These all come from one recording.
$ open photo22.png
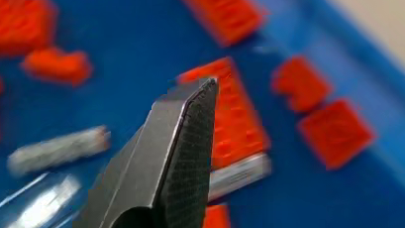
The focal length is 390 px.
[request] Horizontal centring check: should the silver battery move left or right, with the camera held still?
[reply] Right.
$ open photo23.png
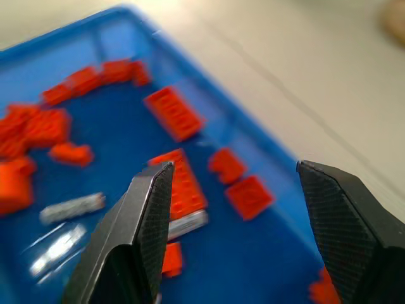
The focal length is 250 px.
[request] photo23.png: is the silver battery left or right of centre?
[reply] Left.
